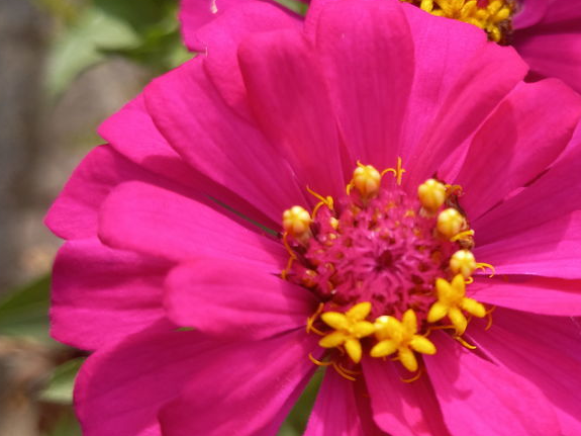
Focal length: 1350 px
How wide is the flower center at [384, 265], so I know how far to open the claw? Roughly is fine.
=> ~2 cm
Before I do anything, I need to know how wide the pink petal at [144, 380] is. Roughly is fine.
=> ~1 cm
